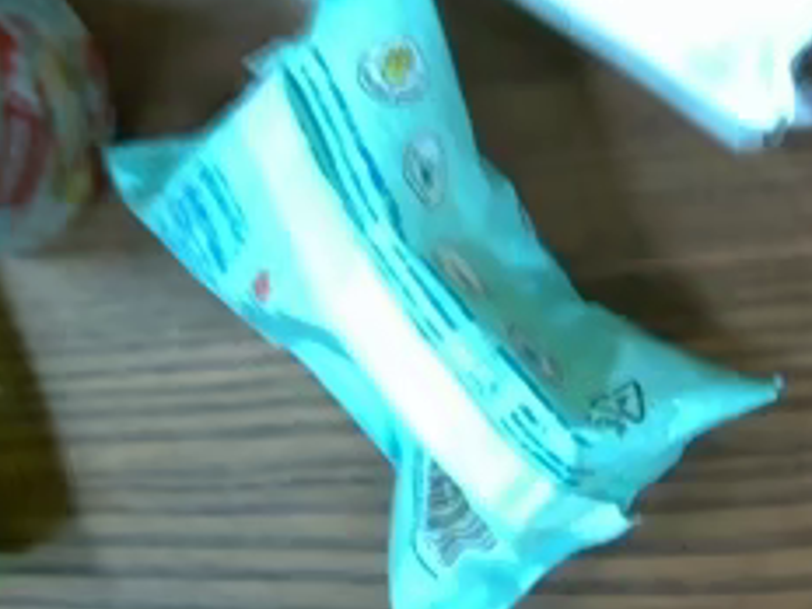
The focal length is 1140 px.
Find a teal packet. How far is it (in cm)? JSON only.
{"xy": [334, 211], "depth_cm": 19.2}
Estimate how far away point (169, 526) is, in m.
0.279
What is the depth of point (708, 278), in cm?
21.3
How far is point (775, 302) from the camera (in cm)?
20.8
